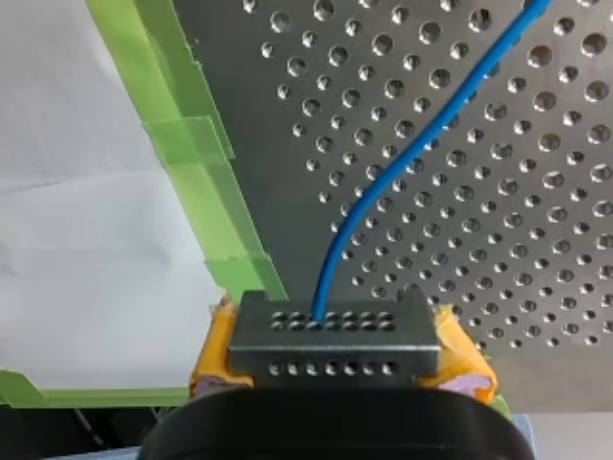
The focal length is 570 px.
Prompt: What distance is the spot at (92, 202) from the camera at? I need it in centimetres. A rough figure will do.
Response: 36 cm.

Prompt: Going by depth from the camera, is the spot at (60, 140) the nearer one relative to the spot at (92, 365)?
Response: Yes.

Prompt: How much farther from the camera is the spot at (225, 181) than the spot at (393, 27)? I need it in centimetres. A rough figure will do.
Response: 7 cm.

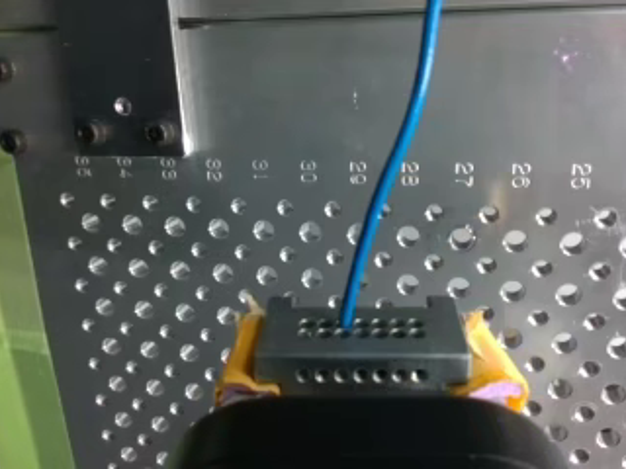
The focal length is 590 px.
Prompt: What distance is the spot at (61, 421) from the camera at? I need it in centimetres. A rough figure will do.
Response: 31 cm.

Prompt: Going by depth from the camera, is the spot at (151, 63) the nearer one relative to the spot at (12, 354)?
Response: Yes.

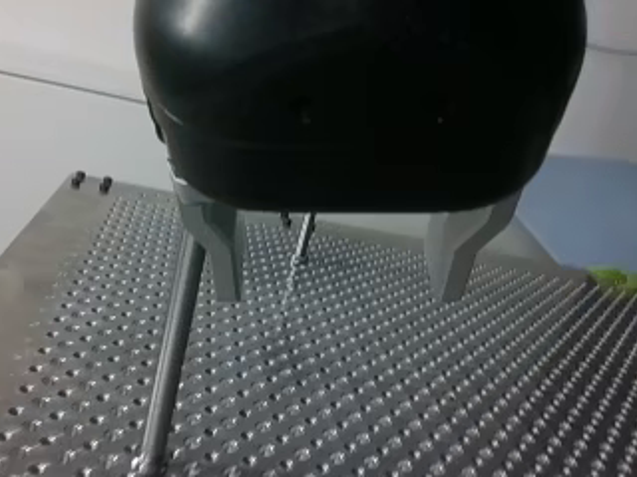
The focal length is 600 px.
Prompt: What distance is the spot at (450, 336) from the camera at? I need it in centimetres. A rough figure will do.
Response: 52 cm.

Prompt: Going by depth from the camera, is the spot at (349, 326) the nearer one relative to the spot at (590, 448)?
Response: No.

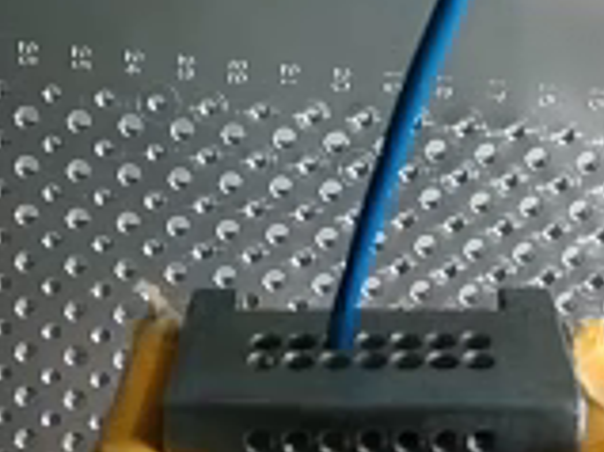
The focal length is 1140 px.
Prompt: What distance is the spot at (218, 279) from the camera at? I need it in centimetres. A rough figure will do.
Response: 47 cm.

